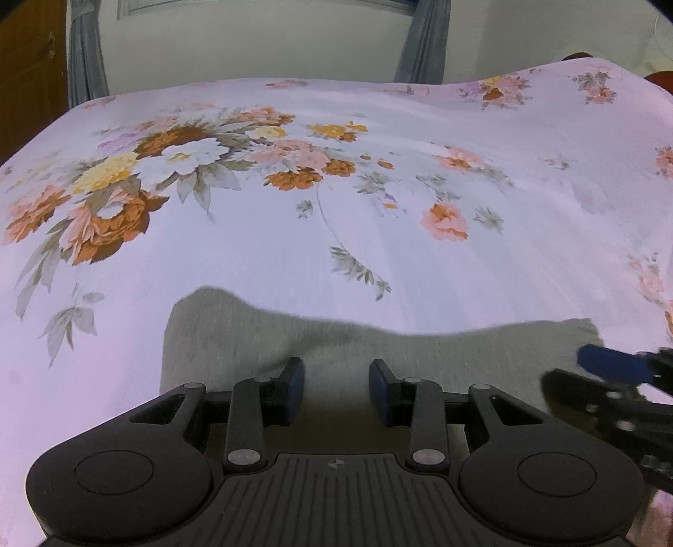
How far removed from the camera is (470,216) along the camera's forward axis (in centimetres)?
33.7

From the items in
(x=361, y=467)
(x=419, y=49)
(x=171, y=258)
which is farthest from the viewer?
(x=419, y=49)

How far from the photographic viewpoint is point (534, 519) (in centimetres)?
3.6

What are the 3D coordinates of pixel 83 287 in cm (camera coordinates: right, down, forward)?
(-21.4, -0.4, 20.4)

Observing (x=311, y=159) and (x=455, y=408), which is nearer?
(x=455, y=408)

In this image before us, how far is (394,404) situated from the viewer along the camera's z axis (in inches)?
4.04

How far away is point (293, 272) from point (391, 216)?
0.420 ft

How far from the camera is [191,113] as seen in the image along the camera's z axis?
0.515m

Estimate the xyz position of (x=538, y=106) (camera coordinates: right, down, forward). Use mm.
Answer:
(480, -442, 540)

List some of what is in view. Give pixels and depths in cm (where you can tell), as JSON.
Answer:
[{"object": "grey pants", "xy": [336, 349]}, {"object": "pink floral bed sheet", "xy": [336, 235], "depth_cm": 27.7}]

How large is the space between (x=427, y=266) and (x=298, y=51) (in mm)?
1641

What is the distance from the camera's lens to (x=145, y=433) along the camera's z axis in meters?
0.062

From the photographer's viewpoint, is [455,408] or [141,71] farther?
[141,71]

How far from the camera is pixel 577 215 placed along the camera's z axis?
0.404 m

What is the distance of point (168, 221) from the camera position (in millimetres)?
268

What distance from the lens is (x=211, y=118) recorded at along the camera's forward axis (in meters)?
0.486

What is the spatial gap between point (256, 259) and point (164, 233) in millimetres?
98

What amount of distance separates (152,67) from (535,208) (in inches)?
70.87
